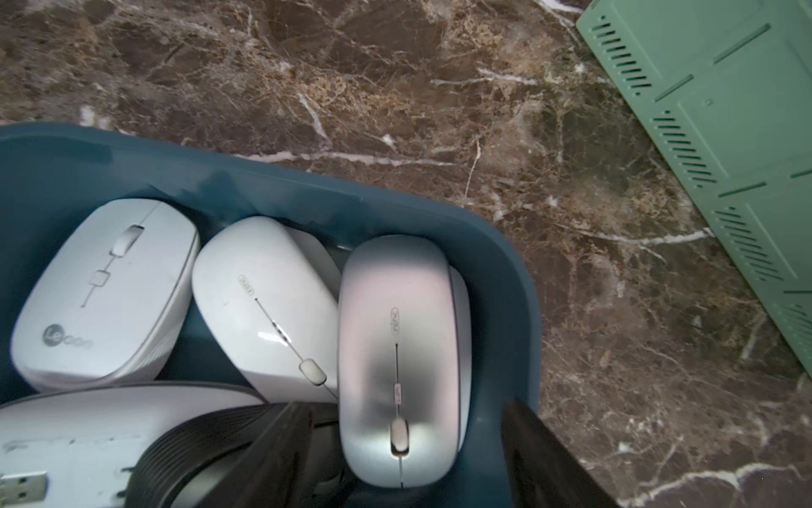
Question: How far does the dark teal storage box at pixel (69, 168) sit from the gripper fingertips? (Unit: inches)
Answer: 6.7 inches away.

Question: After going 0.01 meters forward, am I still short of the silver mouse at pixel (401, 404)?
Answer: Yes

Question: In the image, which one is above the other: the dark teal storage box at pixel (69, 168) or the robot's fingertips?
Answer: The dark teal storage box at pixel (69, 168) appears above the robot's fingertips in the image.

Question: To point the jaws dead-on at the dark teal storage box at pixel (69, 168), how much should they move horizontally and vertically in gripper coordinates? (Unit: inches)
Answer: You'd move 5.7 inches to the left and 2.5 inches up.

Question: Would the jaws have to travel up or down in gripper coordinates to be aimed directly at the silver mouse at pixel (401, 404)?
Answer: To aim directly at the silver mouse at pixel (401, 404), the end effector must shift, in its own frame, down.

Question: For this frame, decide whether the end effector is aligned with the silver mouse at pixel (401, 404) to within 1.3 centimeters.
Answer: No

